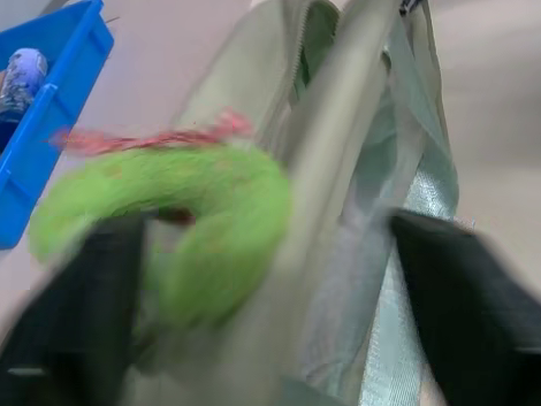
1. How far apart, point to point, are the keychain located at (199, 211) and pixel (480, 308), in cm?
6.3 cm
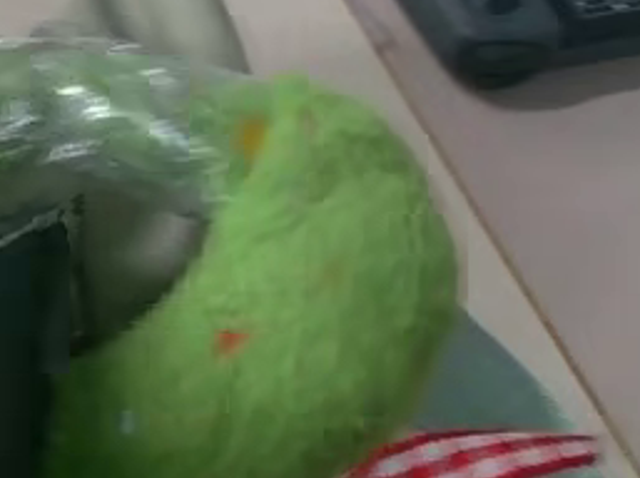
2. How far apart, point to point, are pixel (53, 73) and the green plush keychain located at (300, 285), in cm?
3.5 cm
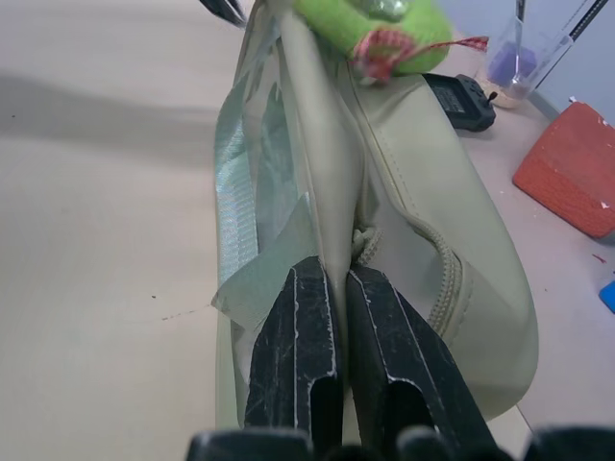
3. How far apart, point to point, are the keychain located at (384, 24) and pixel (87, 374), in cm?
22.9 cm
